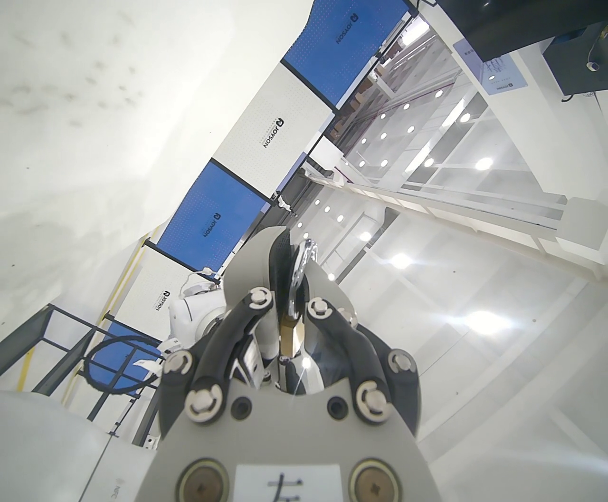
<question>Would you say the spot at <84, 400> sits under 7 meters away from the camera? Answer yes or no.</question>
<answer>yes</answer>
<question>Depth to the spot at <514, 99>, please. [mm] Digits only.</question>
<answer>2330</answer>
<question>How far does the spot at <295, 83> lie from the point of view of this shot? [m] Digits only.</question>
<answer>2.720</answer>
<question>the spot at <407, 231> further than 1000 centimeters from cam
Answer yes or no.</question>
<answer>no</answer>
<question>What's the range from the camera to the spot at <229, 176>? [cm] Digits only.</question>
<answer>305.6</answer>
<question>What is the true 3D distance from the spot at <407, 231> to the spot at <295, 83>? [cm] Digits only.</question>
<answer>630.1</answer>
